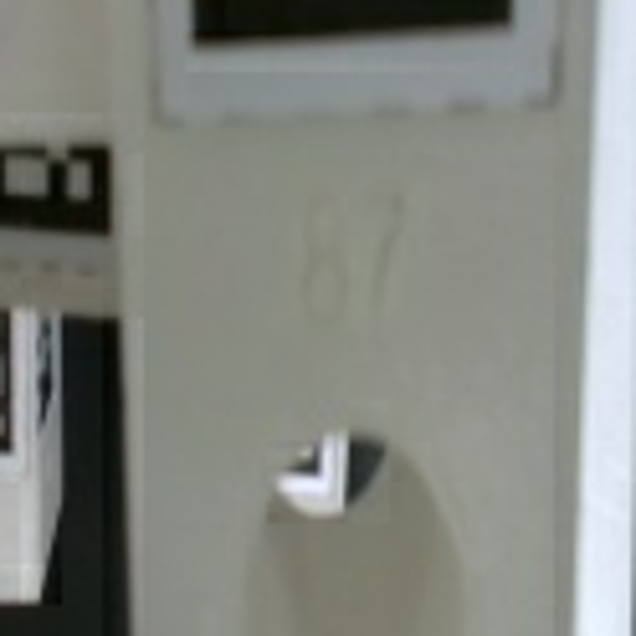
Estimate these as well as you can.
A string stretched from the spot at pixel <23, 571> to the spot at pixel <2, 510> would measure 0.009 metres.
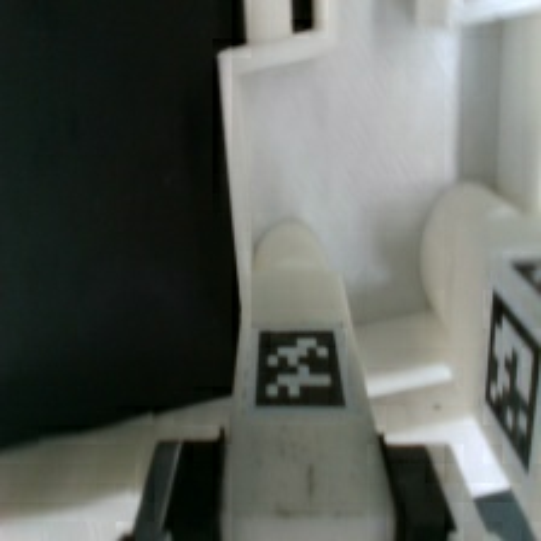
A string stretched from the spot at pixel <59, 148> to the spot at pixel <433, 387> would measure 0.146 metres.
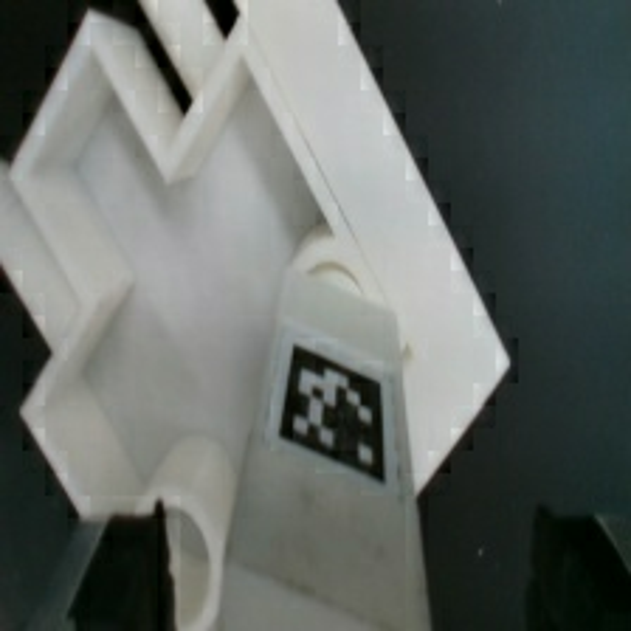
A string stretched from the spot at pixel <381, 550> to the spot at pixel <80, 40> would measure 0.116 metres.
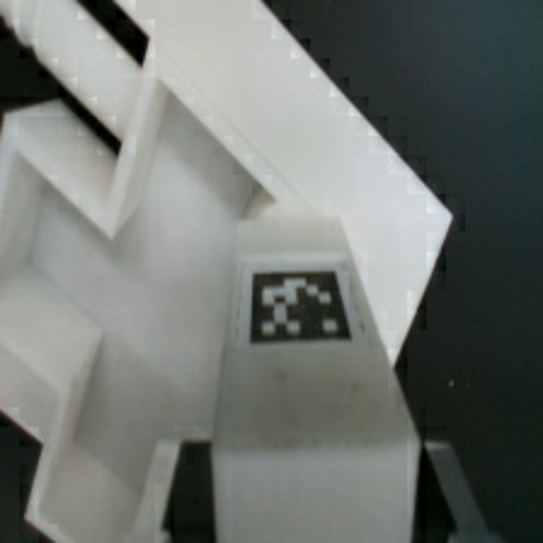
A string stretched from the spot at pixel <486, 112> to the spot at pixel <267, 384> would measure 0.115 metres.
